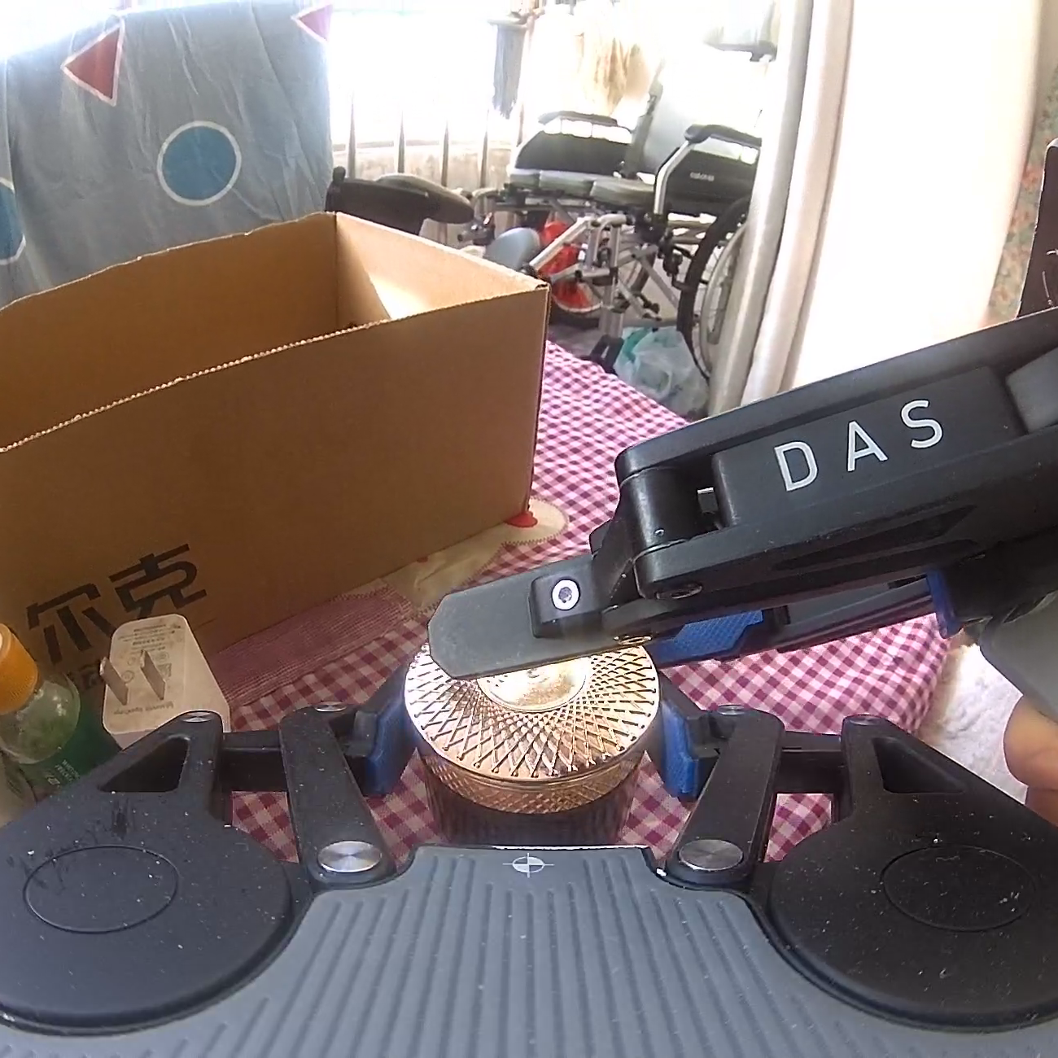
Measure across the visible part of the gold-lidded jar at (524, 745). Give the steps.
Actual span: about 4.1 cm
Opposite edges: (419, 746), (645, 745)
Span in pixels = sqrt((645 - 419)^2 + (746 - 745)^2) = 226 px
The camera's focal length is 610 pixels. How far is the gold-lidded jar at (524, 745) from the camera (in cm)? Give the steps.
Depth = focal length * actual span / span in pixels = 610 * 4.1 / 226 = 11.1 cm
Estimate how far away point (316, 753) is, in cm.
8.6
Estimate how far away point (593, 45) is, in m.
1.456
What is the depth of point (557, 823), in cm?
10.7
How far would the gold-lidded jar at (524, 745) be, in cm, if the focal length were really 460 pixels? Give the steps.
Depth = focal length * actual span / span in pixels = 460 * 4.1 / 226 = 8.3 cm
